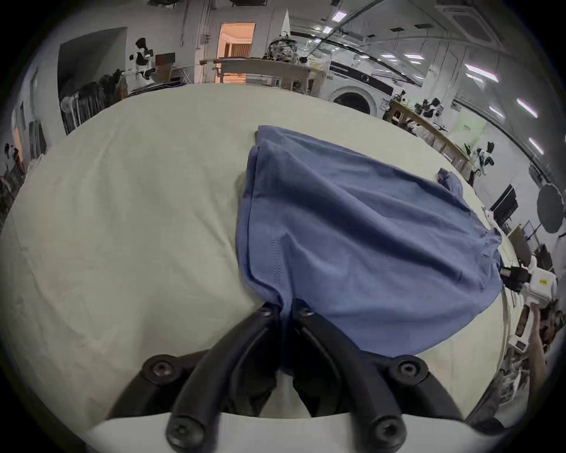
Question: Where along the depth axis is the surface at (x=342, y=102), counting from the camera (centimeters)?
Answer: Estimated at 107.3 centimeters.

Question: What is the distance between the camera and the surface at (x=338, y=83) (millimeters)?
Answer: 932 millimeters or so.

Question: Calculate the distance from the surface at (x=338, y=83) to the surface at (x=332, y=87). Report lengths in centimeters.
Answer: Straight line: 6.3 centimeters.

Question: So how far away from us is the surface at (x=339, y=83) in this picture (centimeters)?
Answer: The camera is 92.5 centimeters from the surface at (x=339, y=83).

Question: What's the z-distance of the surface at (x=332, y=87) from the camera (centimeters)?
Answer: Maybe 96.7 centimeters.

